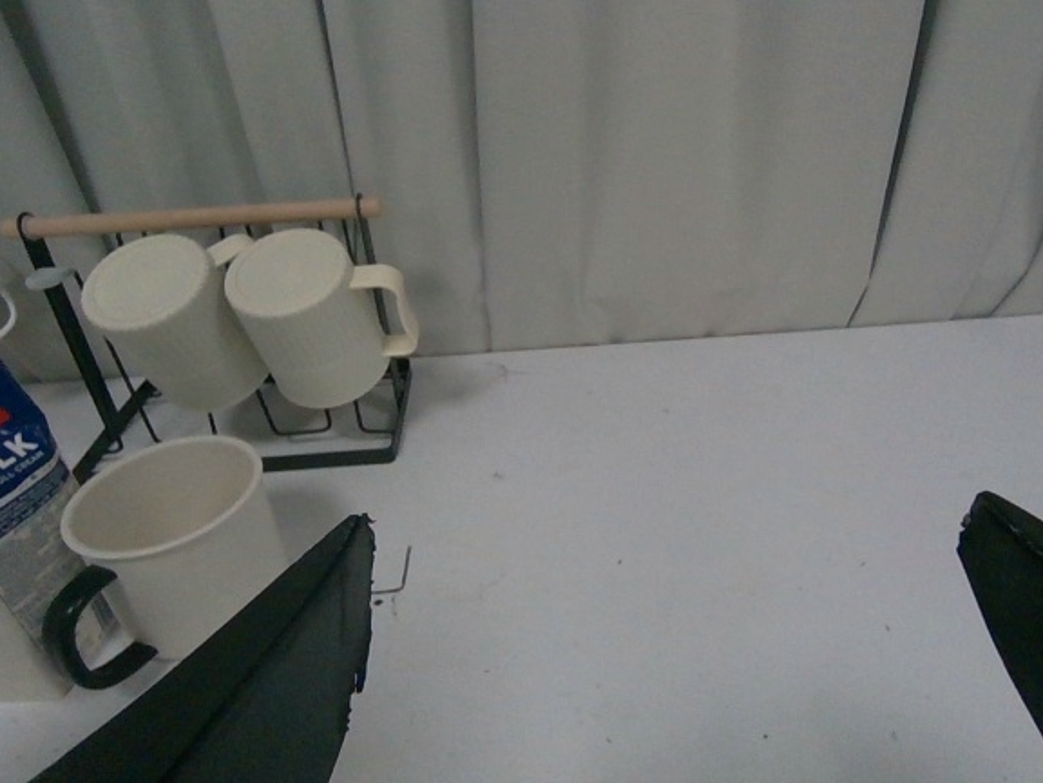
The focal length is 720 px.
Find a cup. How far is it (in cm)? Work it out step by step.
Position in the image: (299, 298)
Endpoints: (282, 233), (372, 386)
Size in pixels = sqrt((372 - 282)^2 + (386 - 233)^2) = 178 px
Physical size ≈ 11.5 cm
Depth = focal length * physical size / size in pixels = 720 * 11.5 / 178 = 46.5 cm
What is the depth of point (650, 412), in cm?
57.1
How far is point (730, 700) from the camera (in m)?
0.357
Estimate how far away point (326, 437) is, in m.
0.541
